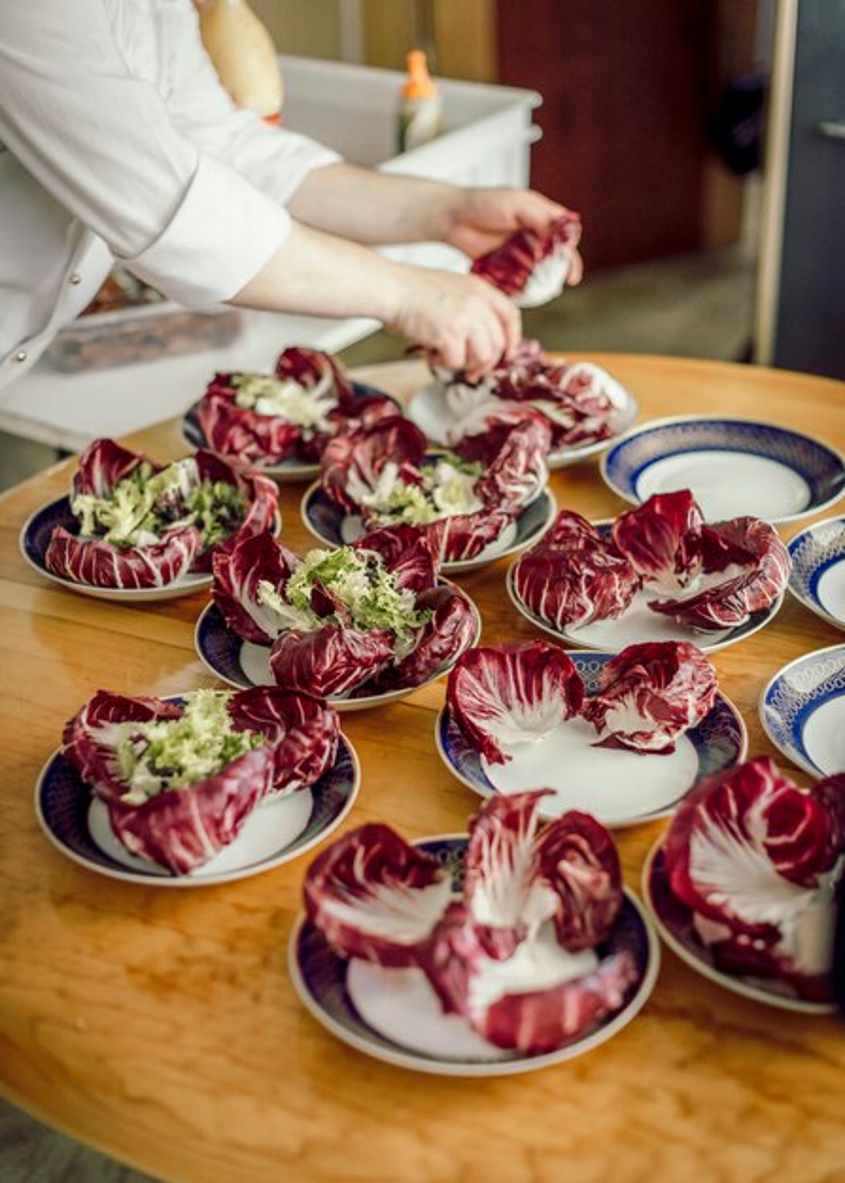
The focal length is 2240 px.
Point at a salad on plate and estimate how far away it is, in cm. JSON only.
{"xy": [479, 934], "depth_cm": 132.7}
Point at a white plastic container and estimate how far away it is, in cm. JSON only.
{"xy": [373, 121], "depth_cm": 330.5}
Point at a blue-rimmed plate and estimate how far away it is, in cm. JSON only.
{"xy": [416, 1010], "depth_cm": 133.7}
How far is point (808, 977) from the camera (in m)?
1.326
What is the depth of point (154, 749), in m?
1.482
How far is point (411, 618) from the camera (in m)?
1.669
